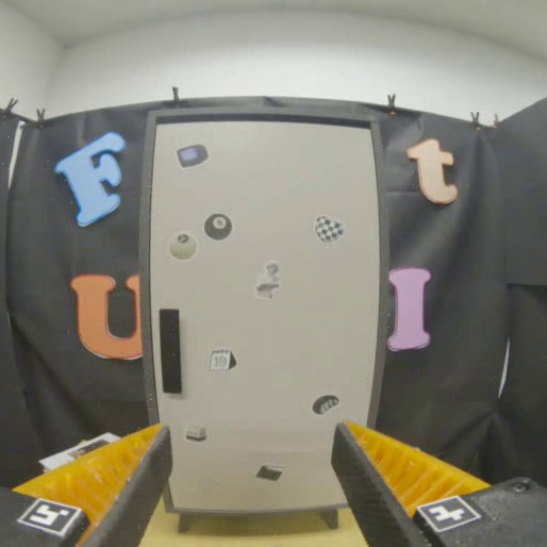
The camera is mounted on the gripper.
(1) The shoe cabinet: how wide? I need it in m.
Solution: Probably around 0.389 meters.
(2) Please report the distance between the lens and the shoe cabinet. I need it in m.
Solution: It's about 0.529 meters away.
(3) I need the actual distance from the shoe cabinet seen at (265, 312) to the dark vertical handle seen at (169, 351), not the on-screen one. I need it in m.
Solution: Best guess: 0.164 meters.
